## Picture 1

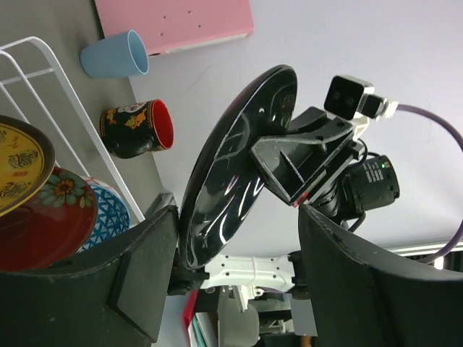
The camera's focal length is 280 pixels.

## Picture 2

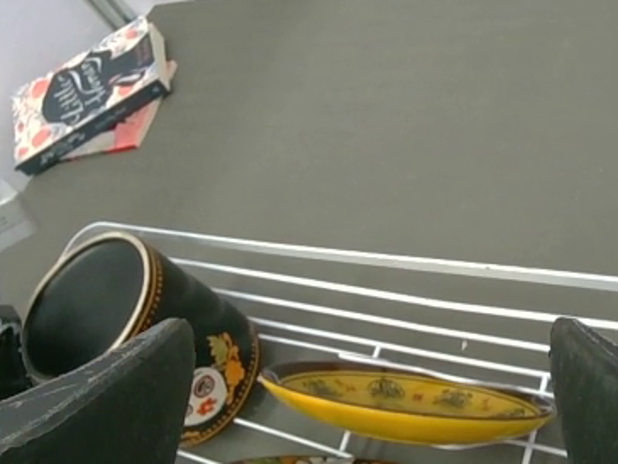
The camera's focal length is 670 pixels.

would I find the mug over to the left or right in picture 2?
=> Left.
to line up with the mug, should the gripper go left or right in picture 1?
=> Left.
